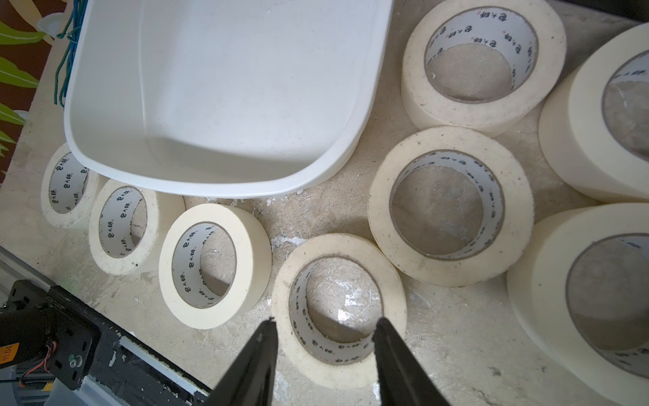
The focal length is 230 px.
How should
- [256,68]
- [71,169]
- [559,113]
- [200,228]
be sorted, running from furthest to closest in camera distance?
[71,169]
[256,68]
[200,228]
[559,113]

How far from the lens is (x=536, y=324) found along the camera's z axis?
0.509ft

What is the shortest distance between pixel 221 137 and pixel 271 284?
179mm

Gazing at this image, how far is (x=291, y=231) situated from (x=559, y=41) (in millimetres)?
265

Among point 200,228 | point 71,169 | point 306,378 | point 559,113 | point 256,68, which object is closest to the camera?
point 559,113

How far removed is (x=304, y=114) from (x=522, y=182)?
205 mm

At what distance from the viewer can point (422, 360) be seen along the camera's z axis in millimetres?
199

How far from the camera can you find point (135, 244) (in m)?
0.310

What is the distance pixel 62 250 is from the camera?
349 millimetres

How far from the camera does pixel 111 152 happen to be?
0.821 ft

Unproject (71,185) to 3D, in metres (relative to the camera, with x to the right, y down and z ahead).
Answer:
(-0.377, -0.024, 0.342)

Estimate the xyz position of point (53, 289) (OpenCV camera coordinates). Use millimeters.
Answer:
(-404, 121, 341)

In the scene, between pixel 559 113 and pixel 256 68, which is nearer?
pixel 559 113

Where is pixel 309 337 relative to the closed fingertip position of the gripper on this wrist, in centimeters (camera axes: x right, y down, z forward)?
(-1.2, 6.4, 11.2)

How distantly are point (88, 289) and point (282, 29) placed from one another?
42.6 cm

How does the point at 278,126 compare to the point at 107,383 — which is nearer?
the point at 278,126

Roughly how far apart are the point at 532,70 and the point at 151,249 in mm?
385

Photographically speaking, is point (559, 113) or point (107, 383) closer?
point (559, 113)

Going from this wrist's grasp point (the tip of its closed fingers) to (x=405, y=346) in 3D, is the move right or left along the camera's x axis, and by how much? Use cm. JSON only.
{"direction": "right", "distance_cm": 2.7}

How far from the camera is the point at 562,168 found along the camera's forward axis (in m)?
0.179

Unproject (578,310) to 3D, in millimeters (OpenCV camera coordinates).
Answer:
(197, 77, 175)

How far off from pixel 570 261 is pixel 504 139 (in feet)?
0.337

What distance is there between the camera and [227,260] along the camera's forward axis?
0.266m

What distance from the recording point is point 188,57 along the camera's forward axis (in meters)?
0.321

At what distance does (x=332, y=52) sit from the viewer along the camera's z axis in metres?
0.258

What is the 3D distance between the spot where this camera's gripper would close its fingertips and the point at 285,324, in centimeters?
12.0

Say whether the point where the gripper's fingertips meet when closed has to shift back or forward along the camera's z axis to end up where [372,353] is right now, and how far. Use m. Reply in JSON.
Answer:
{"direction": "forward", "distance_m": 0.082}
